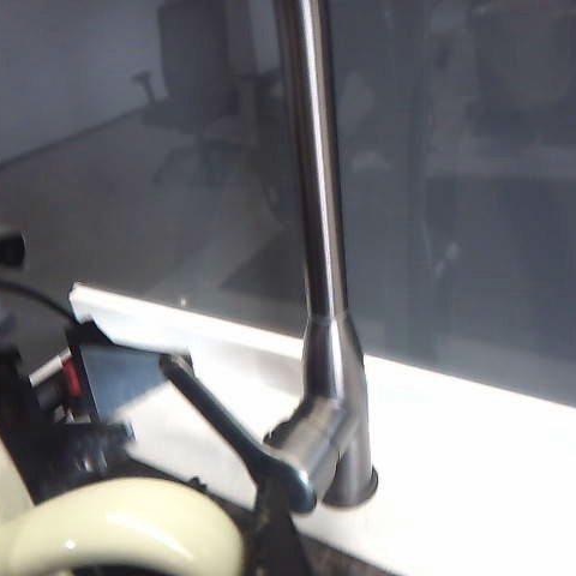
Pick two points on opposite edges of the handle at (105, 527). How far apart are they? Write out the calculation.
Actual size ≈ 3.5 cm
Edges: (1, 527), (235, 527)
Size in the image = 235 - 1 = 234 px
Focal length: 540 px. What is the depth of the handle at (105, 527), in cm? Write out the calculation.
Distance = focal length · actual size / size in the image = 540 · 3.5 / 234 = 8.1 cm
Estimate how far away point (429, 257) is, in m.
0.353
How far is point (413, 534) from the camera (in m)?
0.346
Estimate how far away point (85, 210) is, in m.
0.501
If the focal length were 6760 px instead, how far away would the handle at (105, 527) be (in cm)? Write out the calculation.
Distance = focal length · actual size / size in the image = 6760 · 3.5 / 234 = 101.1 cm
